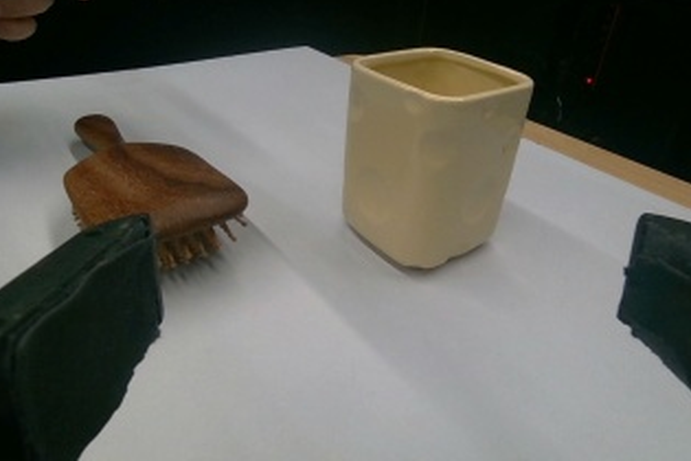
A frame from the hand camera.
<question>In comparison with the wooden hairbrush, is the cup positioned left or right in the photo? Format: JSON</question>
<answer>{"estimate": "right"}</answer>
<question>Image-space vertical direction of the cup relative to the wooden hairbrush: up or down? Format: JSON</question>
<answer>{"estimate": "up"}</answer>
<question>With fingers that open to 6 cm, is the cup narrow enough for the gripper to close around it? Format: JSON</question>
<answer>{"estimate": false}</answer>
